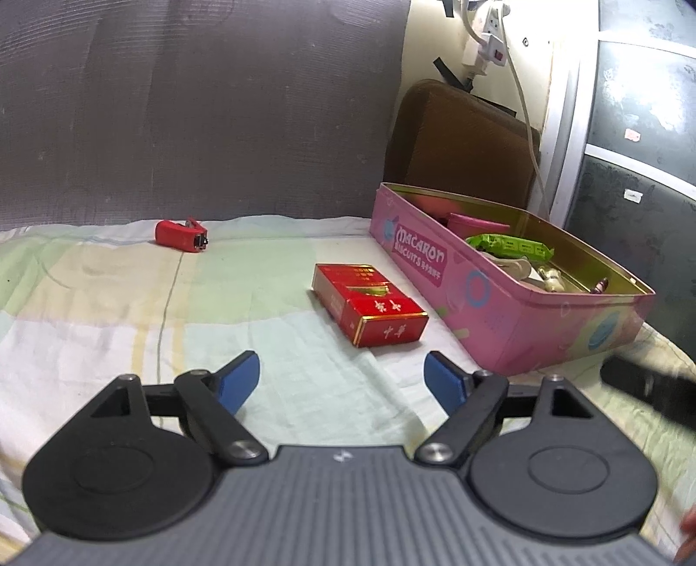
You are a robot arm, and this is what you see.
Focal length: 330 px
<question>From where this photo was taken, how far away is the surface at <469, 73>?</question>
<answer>452 mm</answer>
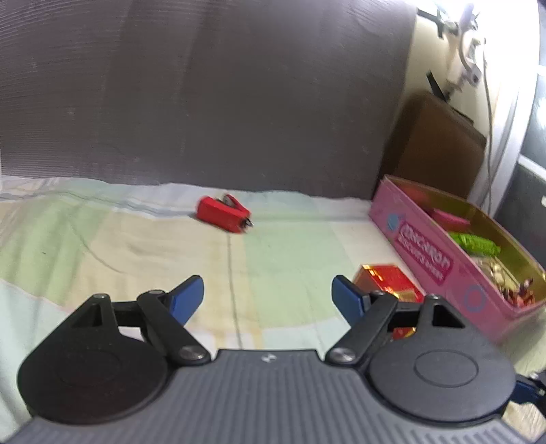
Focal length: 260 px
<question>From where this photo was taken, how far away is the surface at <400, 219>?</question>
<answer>332 mm</answer>
